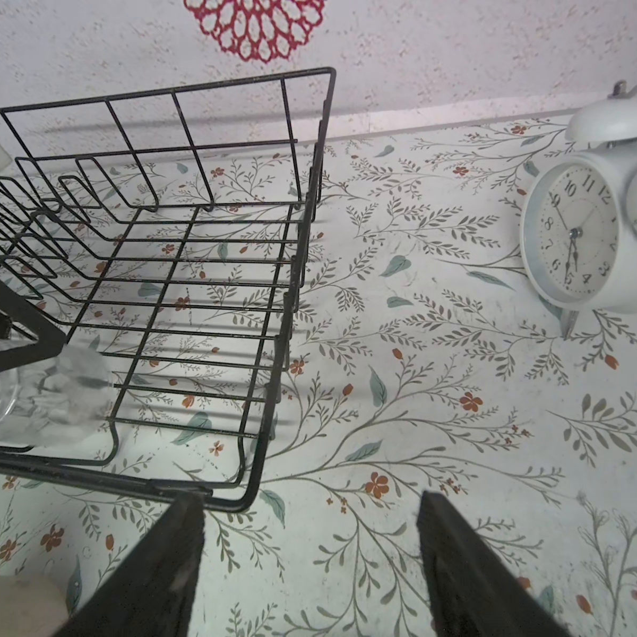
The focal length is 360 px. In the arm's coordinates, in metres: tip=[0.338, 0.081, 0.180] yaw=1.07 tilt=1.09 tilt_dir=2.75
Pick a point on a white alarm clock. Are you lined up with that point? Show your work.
White alarm clock: pixel (621, 220)
Spot straight below the gripper: (358, 551)
Offset right in the picture ≈ 0.171 m
Offset up in the picture ≈ 0.144 m
Picture right, in the arm's axes = (cos(yaw), sin(yaw)) = (cos(1.07), sin(1.07)) = (0.480, 0.877)
Picture up, in the arm's axes = (-sin(yaw), cos(yaw)) = (-0.877, 0.480)
Move = offset right × picture right + offset up × picture up = 0.171 × (0.480, 0.877) + 0.144 × (-0.877, 0.480) = (-0.044, 0.219) m
Target = tip + move = (0.338, 0.081) + (-0.044, 0.219) = (0.294, 0.300) m
Length of the move = √((-0.044)² + 0.219²) = 0.223 m
Lined up (within 0.02 m)? 0.223 ≥ 0.02, so no
